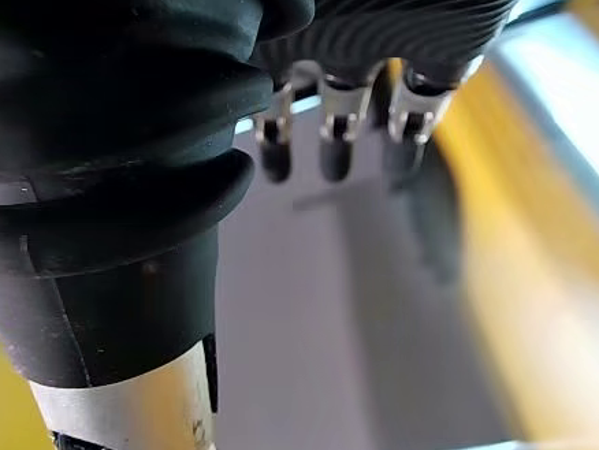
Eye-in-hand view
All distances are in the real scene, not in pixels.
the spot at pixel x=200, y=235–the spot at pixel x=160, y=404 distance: 3.3 cm
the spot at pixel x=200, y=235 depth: 6.9 cm
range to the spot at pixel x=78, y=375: 6.8 cm
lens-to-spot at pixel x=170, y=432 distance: 7.9 cm
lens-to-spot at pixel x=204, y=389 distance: 8.2 cm
